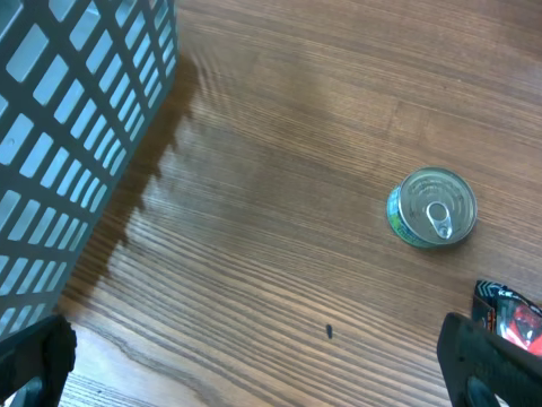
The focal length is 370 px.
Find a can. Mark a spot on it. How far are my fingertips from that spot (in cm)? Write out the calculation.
Where the fingertips would meet: at (253, 334), depth ≈ 9.5 cm
Can: at (430, 201), depth ≈ 34.3 cm
Ahead = object depth - fingertip depth = 34.3 - 9.5 = 24.8 cm
Right of the fingertips ≈ 16.4 cm
Down from the fingertips ≈ -3.6 cm
Total distance = √(ahead² + right² + down²) = √(24.8² + 16.4² + (-3.6)²) = 29.9 cm
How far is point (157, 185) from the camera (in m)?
0.373
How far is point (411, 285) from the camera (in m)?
0.355
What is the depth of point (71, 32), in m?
0.187
